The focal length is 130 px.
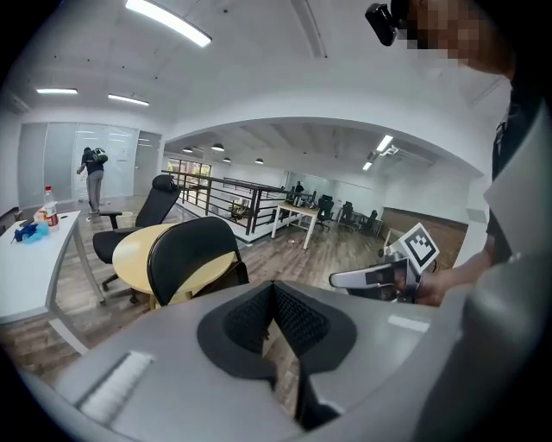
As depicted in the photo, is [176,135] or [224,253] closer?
[224,253]

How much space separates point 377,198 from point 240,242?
5682 mm

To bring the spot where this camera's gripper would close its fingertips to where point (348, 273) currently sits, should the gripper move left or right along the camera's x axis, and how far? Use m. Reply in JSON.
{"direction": "right", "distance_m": 0.114}

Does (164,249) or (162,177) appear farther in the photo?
(162,177)

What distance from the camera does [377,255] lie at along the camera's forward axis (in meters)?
2.822

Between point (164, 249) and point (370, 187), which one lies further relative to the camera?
point (370, 187)

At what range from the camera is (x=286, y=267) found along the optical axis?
1.815 metres

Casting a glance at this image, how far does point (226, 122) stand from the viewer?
2.205 metres

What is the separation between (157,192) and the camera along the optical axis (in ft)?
3.500

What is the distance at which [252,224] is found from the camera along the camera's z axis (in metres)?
2.408

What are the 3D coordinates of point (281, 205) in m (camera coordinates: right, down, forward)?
(0.179, -0.254, 2.609)

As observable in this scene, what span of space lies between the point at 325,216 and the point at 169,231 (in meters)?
4.335

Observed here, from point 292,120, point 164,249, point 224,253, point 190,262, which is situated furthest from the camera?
point 292,120

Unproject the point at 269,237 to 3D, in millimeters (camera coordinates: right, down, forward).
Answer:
(-68, 429, 2719)

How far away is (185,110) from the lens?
285.5 centimetres

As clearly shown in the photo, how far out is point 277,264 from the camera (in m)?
1.829

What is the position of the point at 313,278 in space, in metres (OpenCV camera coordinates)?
(0.562, 0.840, 1.653)

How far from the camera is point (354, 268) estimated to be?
6.822ft

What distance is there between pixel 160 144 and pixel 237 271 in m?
5.466

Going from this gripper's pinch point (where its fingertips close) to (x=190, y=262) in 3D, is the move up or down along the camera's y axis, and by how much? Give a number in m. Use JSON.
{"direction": "down", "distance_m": 0.110}

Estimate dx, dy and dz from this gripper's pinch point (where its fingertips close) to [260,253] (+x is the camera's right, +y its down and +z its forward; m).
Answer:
(-0.212, 0.522, 1.928)

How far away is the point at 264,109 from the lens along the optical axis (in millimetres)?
1813

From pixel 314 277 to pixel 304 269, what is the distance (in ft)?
0.623

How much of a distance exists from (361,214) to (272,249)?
4736mm

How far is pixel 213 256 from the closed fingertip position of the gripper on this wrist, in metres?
0.511

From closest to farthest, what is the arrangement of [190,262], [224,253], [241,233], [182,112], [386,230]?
1. [190,262]
2. [224,253]
3. [241,233]
4. [182,112]
5. [386,230]

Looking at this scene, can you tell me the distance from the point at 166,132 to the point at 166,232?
5533mm
